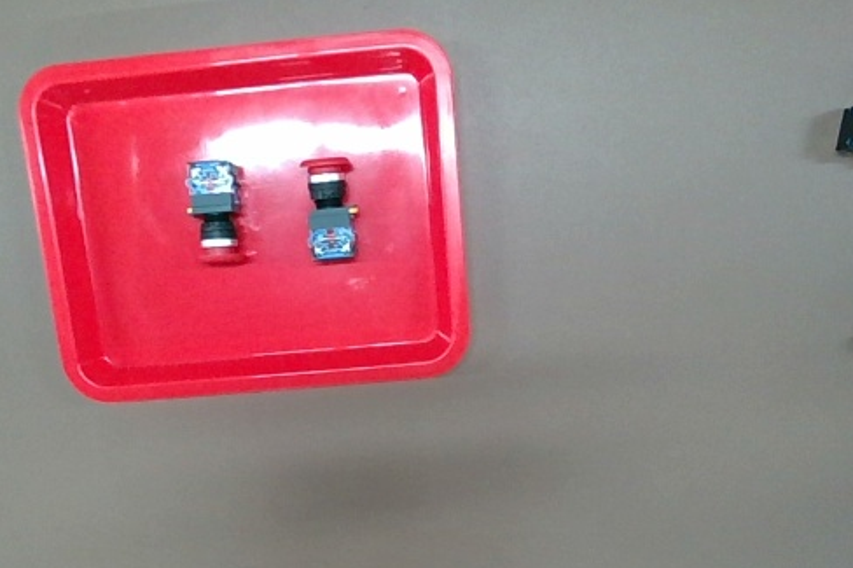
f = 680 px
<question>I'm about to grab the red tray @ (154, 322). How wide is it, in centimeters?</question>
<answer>33.1 cm</answer>
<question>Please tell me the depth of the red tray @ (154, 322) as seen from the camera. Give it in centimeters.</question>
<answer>57.1 cm</answer>
